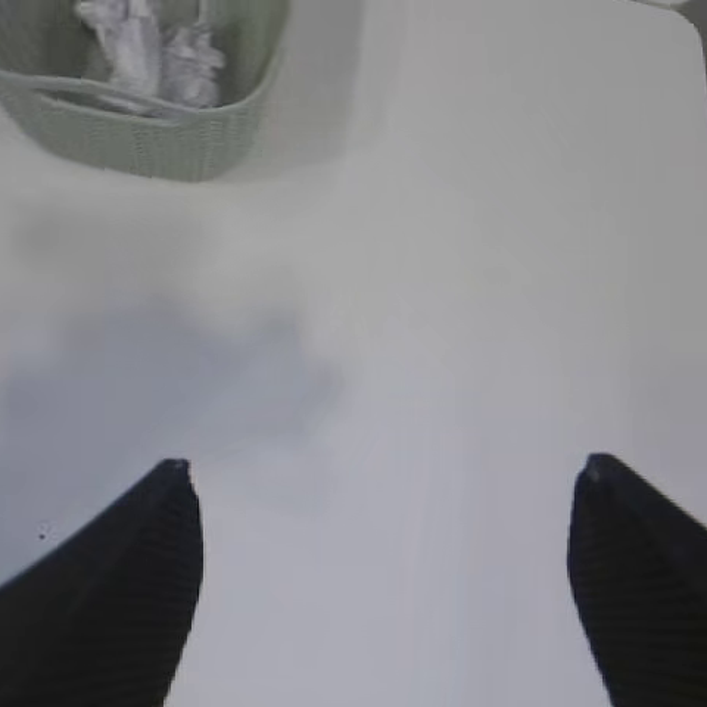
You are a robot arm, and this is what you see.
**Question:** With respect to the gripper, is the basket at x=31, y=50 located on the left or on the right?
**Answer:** Left.

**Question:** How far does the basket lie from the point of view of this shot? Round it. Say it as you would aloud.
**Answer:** Forty-two centimetres.

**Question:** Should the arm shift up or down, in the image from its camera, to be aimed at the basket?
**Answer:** Up.

